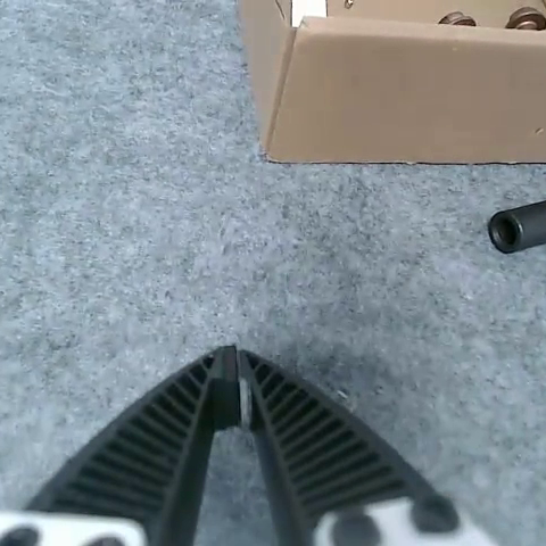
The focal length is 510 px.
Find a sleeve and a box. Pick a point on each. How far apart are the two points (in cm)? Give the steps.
Sleeve: at (535, 223), depth ~ 21.5 cm
Box: at (453, 102), depth ~ 20.7 cm
Offset across the image ~ 6.0 cm
Depth offset = 21.5 - 20.7 = 0.8 cm
Distance = sqrt(offset across the image**2 + depth offset**2) = sqrt(6.0**2 + 0.8**2) = 6.1 cm
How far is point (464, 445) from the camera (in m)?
0.182
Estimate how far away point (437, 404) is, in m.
0.187
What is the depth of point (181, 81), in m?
0.234
